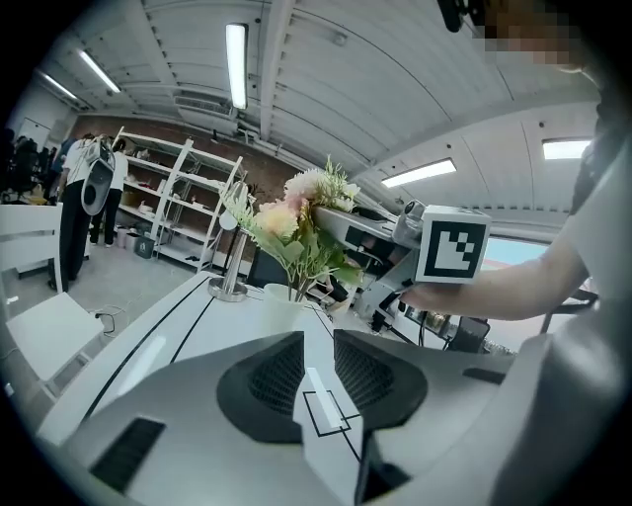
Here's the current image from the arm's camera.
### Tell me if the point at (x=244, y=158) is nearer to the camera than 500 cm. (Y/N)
Y

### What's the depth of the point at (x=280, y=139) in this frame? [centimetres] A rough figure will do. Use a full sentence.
The distance from the camera to the point at (x=280, y=139) is 252 cm.

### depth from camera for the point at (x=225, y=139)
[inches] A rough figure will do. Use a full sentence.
The camera is separated from the point at (x=225, y=139) by 90 in.

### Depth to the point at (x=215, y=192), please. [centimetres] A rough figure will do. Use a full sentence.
The point at (x=215, y=192) lies at roughly 239 cm from the camera.

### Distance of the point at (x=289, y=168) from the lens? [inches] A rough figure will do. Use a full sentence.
The point at (x=289, y=168) has a depth from the camera of 110 in.

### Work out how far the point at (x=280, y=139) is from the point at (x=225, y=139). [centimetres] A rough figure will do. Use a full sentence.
Measured point to point, the point at (x=280, y=139) and the point at (x=225, y=139) are 115 cm apart.

